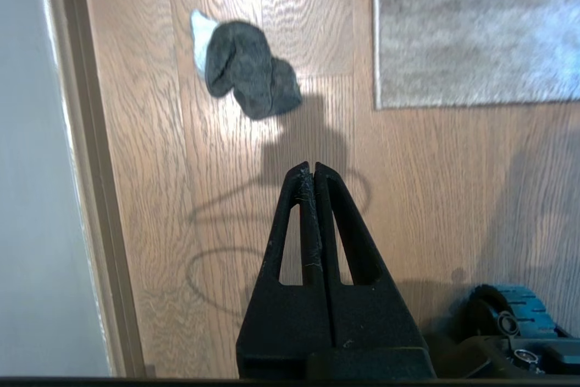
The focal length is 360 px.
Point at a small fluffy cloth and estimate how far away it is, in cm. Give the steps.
Position in the image: (245, 71)
Opposite edges: (212, 34), (278, 114)
Apparent size = sqrt((278 - 212)**2 + (114 - 34)**2) = 104 px
Real size ~ 13.8 cm
Depth = focal length * real size / apparent size = 360 * 13.8 / 104 = 47.8 cm
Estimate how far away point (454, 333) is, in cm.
60.6
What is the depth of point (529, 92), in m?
0.508
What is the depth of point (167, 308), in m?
0.601
